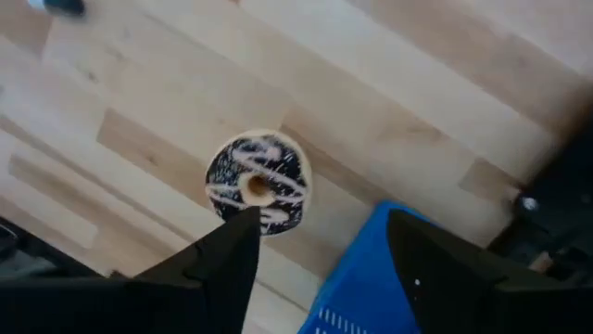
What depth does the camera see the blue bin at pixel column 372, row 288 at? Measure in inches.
11.6 inches
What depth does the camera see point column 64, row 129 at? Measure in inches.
11.6 inches
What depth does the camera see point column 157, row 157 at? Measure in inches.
11.4 inches
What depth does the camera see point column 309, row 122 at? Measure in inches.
10.4 inches
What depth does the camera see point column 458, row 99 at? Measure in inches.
9.6 inches
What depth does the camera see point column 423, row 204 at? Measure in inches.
10.6 inches
